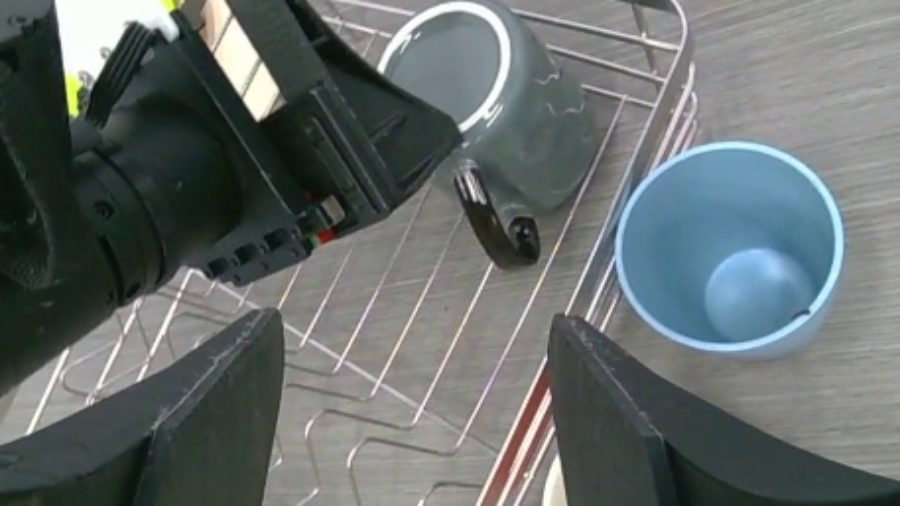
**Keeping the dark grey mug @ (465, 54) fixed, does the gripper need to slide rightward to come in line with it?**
yep

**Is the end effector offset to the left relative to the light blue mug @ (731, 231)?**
yep

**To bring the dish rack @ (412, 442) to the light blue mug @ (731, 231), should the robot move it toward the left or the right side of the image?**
right

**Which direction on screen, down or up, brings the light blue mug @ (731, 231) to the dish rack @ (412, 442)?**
down

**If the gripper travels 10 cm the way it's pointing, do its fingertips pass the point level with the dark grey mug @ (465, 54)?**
nope

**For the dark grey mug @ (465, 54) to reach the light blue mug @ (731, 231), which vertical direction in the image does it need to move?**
down

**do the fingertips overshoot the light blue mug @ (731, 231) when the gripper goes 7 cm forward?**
nope

